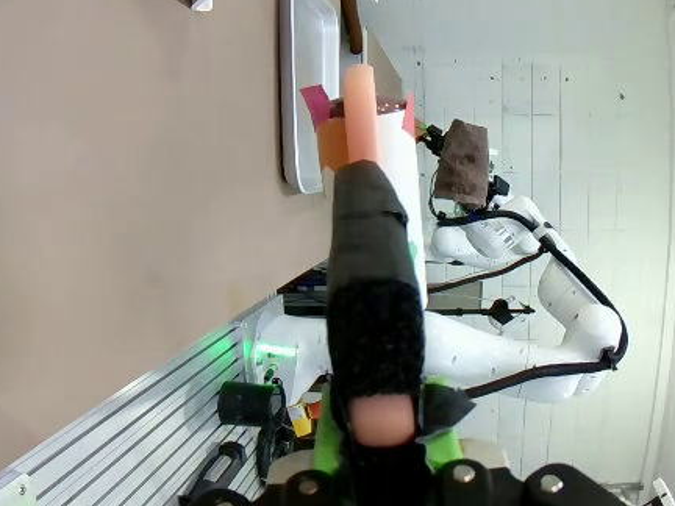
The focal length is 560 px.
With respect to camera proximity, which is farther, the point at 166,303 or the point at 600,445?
the point at 600,445

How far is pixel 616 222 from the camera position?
361.8cm

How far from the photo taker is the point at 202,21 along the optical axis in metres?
0.571

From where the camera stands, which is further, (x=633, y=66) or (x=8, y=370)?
(x=633, y=66)

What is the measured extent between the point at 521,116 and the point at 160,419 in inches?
139.99

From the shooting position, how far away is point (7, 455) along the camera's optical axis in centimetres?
30.8

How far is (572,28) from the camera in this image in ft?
11.443

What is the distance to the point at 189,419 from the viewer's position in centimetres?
85.0

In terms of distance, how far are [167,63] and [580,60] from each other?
12.187ft

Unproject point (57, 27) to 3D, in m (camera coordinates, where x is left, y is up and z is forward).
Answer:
(0.203, 0.160, 0.349)

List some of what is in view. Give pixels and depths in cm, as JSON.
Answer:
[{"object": "lint roller", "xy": [366, 306], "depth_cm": 11.1}]

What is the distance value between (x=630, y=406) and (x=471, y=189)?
11.883 ft

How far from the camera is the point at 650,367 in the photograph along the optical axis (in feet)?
12.059

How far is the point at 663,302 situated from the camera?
11.708 feet

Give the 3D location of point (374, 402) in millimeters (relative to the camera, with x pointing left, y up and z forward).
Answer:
(-7, -31, 113)

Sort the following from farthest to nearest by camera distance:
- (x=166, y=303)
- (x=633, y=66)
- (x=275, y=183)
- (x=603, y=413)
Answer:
(x=603, y=413) > (x=633, y=66) > (x=275, y=183) > (x=166, y=303)

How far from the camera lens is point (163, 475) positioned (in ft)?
2.476
